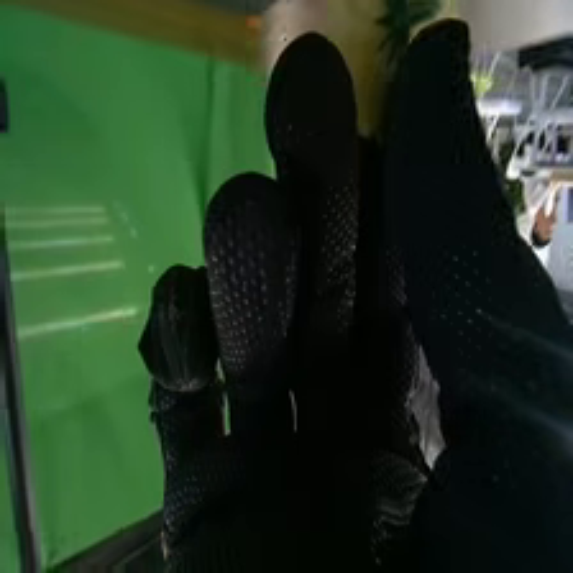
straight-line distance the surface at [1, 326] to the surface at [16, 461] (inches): 4
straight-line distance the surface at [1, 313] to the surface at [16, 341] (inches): 1
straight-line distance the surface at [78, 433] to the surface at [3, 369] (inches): 4
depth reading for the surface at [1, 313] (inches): 12
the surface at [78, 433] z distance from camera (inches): 15
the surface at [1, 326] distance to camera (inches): 12
